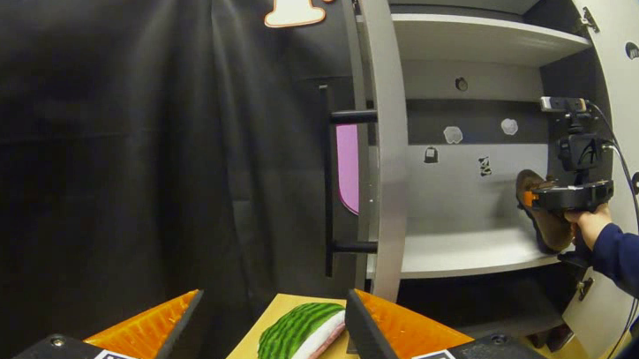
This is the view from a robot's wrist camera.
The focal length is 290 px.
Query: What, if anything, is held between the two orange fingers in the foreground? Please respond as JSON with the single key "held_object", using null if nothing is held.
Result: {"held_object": null}
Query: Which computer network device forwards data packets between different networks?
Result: A router
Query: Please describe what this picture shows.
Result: The picture shows an open cabinet with pale shelves beside a black cloth, a person's hand with a handheld device at the right, and a green striped object near two orange gripper fingers in the foreground.
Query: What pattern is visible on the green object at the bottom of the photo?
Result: The green object has stripes in lighter and darker shades of green, resembling a watermelon rind.
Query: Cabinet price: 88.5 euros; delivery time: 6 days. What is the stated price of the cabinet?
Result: The stated price of the cabinet is 88.5 euros.
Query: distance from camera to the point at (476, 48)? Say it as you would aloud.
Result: Seventeen inches.
